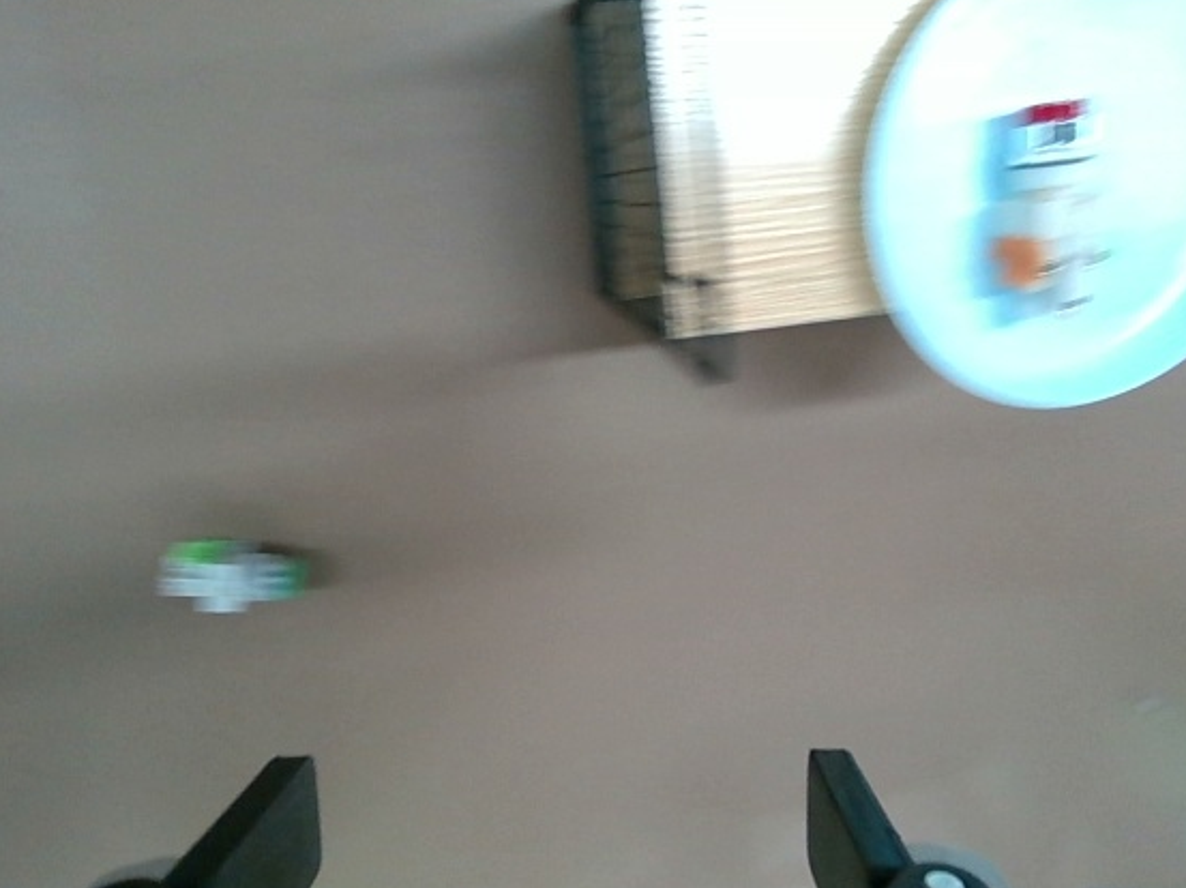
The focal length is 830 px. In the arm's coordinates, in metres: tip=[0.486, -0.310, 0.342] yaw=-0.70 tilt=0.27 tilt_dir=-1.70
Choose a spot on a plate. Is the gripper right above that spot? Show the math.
Plate: at (1154, 28)
Where the gripper would land: (513, 380)
Gap right in the image ≈ 0.259 m
Gap up in the image ≈ 0.167 m
Image right, in the arm's axes = (cos(yaw), sin(yaw)) = (cos(-0.70), sin(-0.70)) = (0.765, -0.644)
Image up, in the arm's axes = (-sin(yaw), cos(yaw)) = (0.644, 0.765)
Move = gap right × image right + gap up × image up = 0.259 × (0.765, -0.644) + 0.167 × (0.644, 0.765) = (0.306, -0.039) m
Goal = tip + move = (0.486, -0.310) + (0.306, -0.039) = (0.792, -0.349) m
Distance to move = √(0.306² + (-0.039)²) = 0.308 m
Lined up (within 0.02 m)? 0.308 ≥ 0.02, so no
